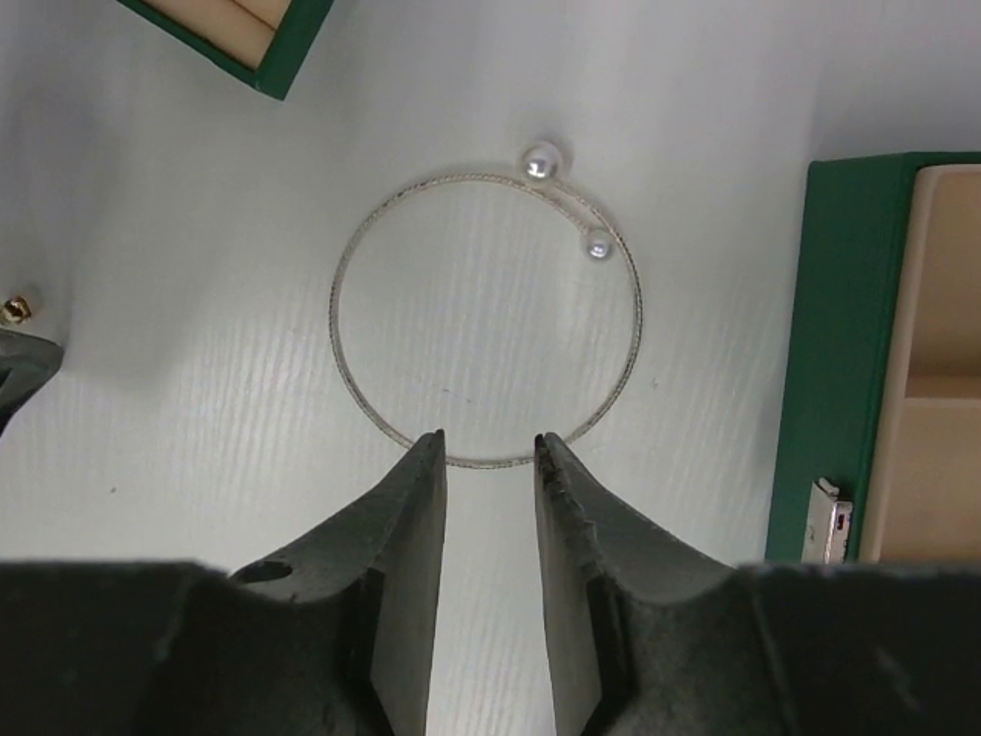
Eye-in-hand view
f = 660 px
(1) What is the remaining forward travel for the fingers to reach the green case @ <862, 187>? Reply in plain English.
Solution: In the gripper's forward direction, the gap from the tips to the green case @ <862, 187> measures 7.9 cm.
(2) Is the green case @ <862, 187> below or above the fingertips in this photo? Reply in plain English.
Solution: The green case @ <862, 187> appears above the fingertips in the photo.
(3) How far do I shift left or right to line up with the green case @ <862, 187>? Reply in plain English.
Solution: The lateral offset of the green case @ <862, 187> from the gripper fingertips is 10.7 cm right.
